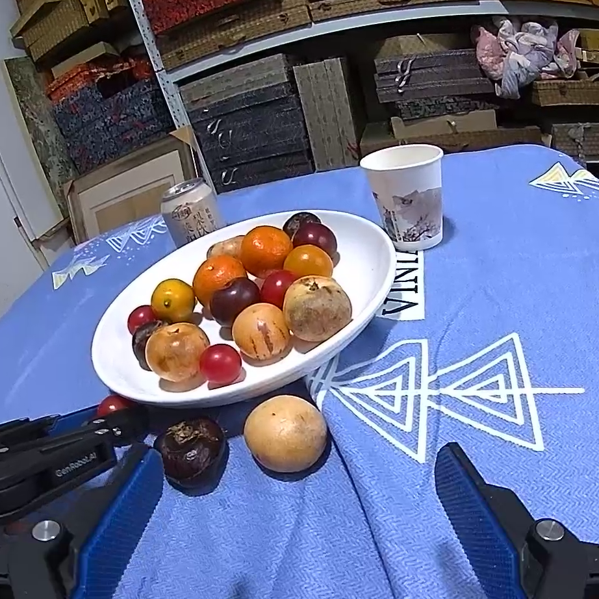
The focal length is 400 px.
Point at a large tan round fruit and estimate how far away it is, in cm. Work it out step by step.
Position in the image: (285, 431)
Edge pixels: (257, 405), (314, 462)
Size in the image = sqrt((314 - 257)**2 + (462 - 405)**2) = 81 px
Physical size ~ 4.2 cm
Distance = focal length * physical size / size in the image = 400 * 4.2 / 81 = 20.7 cm
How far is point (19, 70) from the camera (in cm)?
107.1
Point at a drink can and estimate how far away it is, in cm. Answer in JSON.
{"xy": [191, 214], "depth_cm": 40.9}
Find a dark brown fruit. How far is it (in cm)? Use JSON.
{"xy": [191, 445], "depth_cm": 20.6}
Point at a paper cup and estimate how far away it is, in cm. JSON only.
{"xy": [404, 175], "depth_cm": 29.1}
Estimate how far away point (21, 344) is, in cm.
43.9
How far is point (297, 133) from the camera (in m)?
1.231
